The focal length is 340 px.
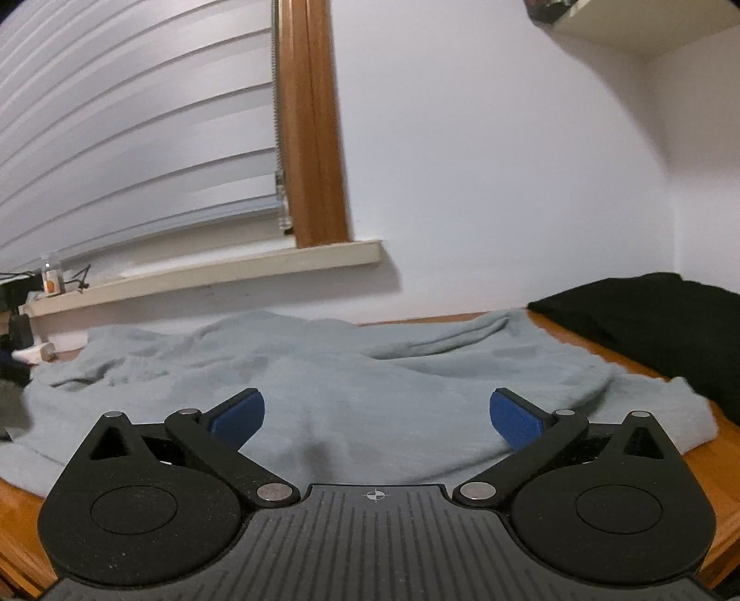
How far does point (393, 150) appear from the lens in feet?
1.419

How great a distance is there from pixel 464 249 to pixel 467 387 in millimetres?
274

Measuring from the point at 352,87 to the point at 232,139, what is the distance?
7.39 inches

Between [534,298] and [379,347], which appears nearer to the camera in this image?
[379,347]

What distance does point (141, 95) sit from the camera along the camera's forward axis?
0.367 m

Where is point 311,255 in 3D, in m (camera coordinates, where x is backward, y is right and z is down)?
(-0.404, -0.080, -0.066)

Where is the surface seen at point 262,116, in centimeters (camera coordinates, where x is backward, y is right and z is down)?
(-42.0, -16.8, -28.1)

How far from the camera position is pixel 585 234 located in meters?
0.453

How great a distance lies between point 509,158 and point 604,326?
0.877 feet

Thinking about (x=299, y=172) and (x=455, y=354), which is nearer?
(x=455, y=354)

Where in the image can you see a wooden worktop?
(707, 467)

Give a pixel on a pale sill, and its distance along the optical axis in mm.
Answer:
(222,271), 391 mm

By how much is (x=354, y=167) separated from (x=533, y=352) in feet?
1.044

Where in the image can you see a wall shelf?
[648, 23]

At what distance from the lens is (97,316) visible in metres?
0.443

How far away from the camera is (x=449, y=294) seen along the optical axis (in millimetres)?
474

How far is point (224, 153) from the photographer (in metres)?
0.433

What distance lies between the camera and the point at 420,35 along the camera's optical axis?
0.395m

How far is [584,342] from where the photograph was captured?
31.7cm
